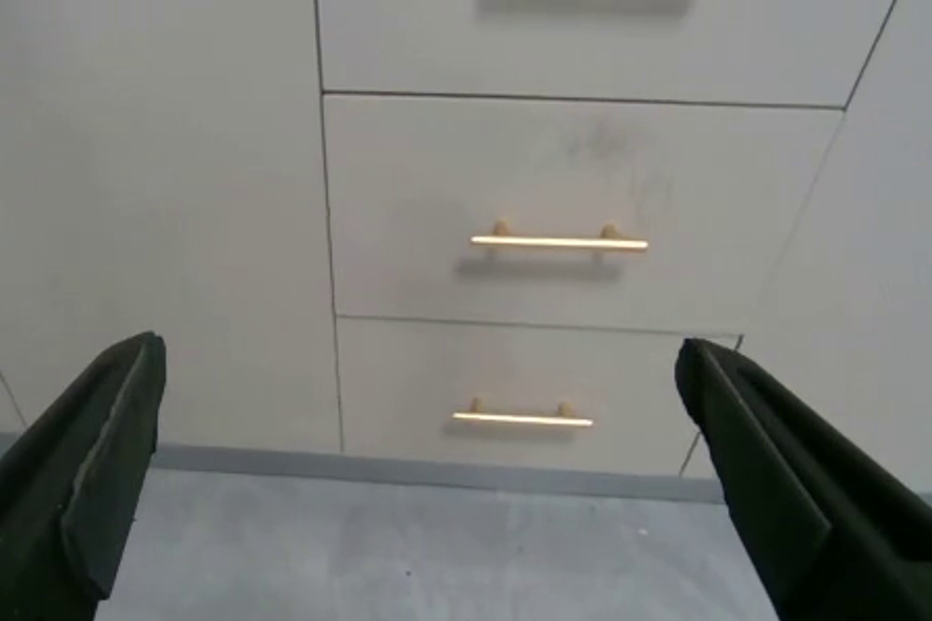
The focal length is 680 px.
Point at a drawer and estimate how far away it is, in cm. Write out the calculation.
Position in the image: (692, 175)
Edges: (333, 207), (792, 222)
Size in the image = √((792 − 333)² + (222 − 207)²) = 459 px
Real size ≈ 40.1 cm
Distance = focal length × real size / size in the image = 680 × 40.1 / 459 = 59.4 cm
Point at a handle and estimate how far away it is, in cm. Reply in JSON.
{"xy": [613, 241], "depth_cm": 60.1}
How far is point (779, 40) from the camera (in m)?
0.489
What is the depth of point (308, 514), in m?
0.850
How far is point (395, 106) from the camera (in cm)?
53.8
